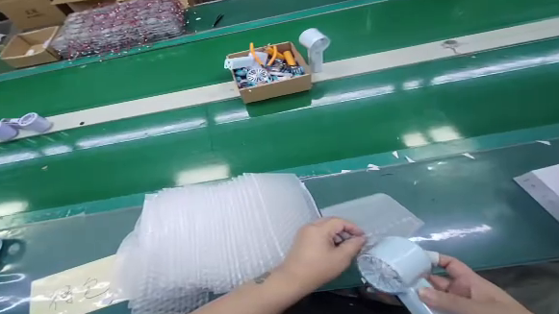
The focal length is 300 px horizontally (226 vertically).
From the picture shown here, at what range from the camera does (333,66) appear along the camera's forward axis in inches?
33.14

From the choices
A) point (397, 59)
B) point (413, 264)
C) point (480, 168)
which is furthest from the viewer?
point (397, 59)

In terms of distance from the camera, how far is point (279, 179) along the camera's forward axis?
0.639 m

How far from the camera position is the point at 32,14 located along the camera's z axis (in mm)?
2295

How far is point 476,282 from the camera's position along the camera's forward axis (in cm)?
37.6

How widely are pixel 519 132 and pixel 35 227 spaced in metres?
1.134

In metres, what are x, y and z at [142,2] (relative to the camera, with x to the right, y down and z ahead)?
(-0.515, -0.772, 0.991)

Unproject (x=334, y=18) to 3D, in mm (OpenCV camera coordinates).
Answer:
(211, -713, 1111)

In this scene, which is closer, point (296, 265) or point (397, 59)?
point (296, 265)

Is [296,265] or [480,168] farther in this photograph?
[480,168]

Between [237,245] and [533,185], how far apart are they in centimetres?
55.4

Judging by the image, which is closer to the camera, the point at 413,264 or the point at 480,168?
the point at 413,264

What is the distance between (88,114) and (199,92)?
1.114ft

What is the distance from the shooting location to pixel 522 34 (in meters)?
0.824

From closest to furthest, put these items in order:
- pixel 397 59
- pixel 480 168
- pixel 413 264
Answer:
pixel 413 264
pixel 480 168
pixel 397 59

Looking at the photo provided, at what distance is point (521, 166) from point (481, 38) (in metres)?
0.479

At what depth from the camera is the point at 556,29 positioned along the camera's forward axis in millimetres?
830

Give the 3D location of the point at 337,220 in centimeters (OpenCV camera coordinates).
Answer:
(6.9, 10.4, 41.4)

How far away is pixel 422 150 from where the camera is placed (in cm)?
71.3

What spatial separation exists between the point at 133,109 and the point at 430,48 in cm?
87.2

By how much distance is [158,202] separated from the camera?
1.949 ft

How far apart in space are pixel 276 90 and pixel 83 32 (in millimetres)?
799

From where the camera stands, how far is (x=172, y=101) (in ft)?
2.784
